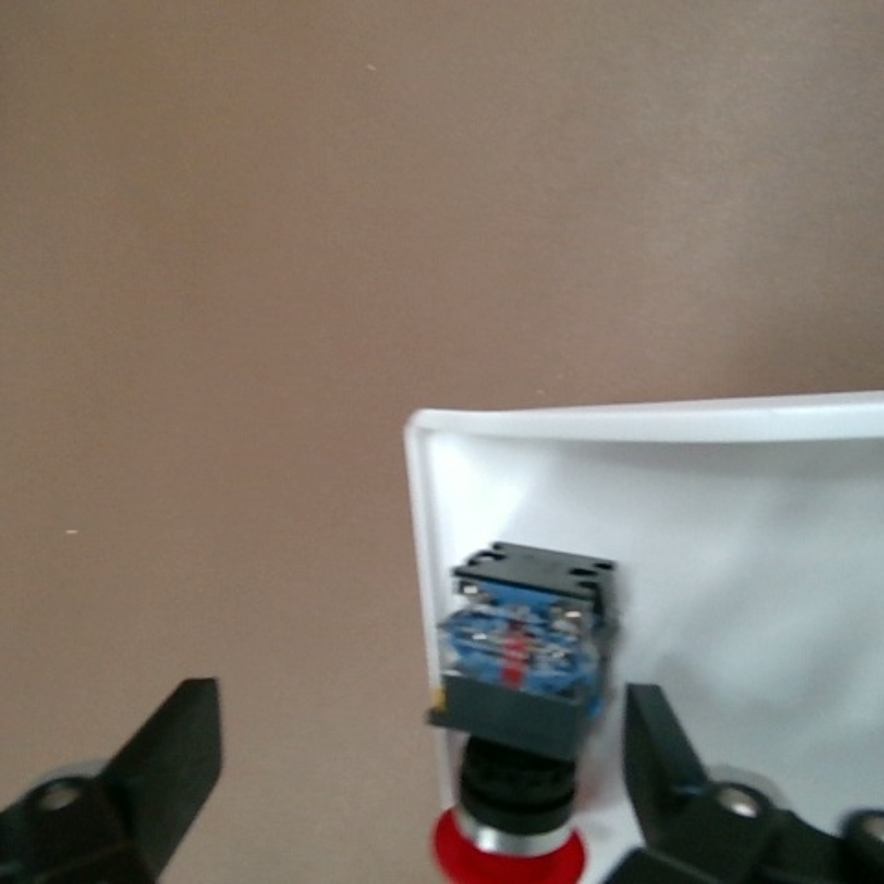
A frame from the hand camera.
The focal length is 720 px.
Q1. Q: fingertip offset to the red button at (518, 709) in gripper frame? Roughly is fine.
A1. The fingertips will meet the red button at (518, 709) after a gripper-frame move of 2 centimeters to the right, 0 centimeters down and 0 centimeters forward.

